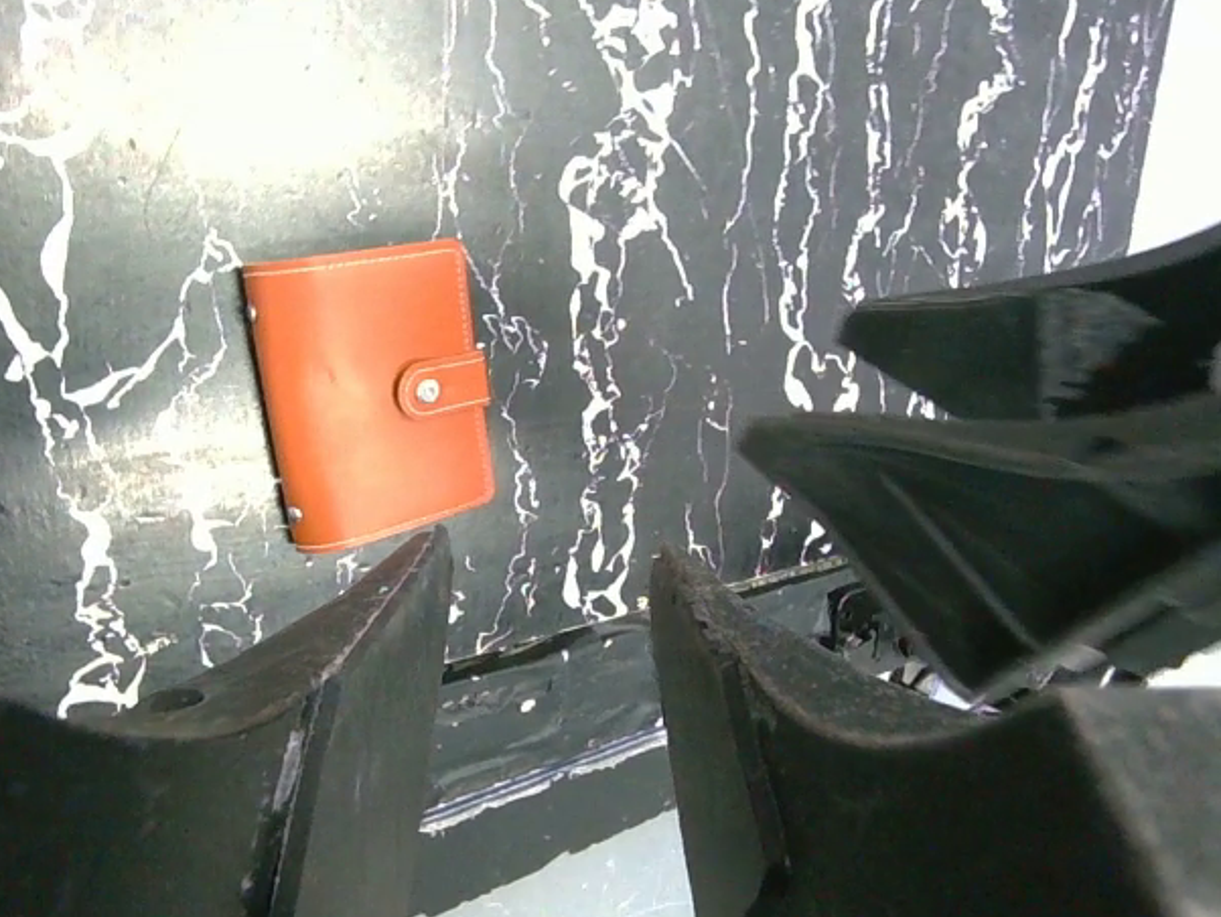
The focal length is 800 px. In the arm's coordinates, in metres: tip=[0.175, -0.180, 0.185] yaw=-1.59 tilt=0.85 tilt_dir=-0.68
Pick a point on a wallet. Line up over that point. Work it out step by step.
Wallet: pixel (376, 388)
Going straight down, the gripper lands at: (299, 418)
Offset right in the image ≈ 0.028 m
Offset up in the image ≈ 0.009 m
Image right, in the arm's axes = (cos(yaw), sin(yaw)) = (cos(-1.59), sin(-1.59)) = (-0.019, -1.000)
Image up, in the arm's axes = (-sin(yaw), cos(yaw)) = (1.000, -0.019)
Move = offset right × image right + offset up × image up = 0.028 × (-0.019, -1.000) + 0.009 × (1.000, -0.019) = (0.008, -0.028) m
Goal = tip + move = (0.175, -0.180) + (0.008, -0.028) = (0.183, -0.208) m
Length of the move = √(0.008² + (-0.028)²) = 0.029 m
Already lined up (within 0.02 m)? 0.029 ≥ 0.02, so no
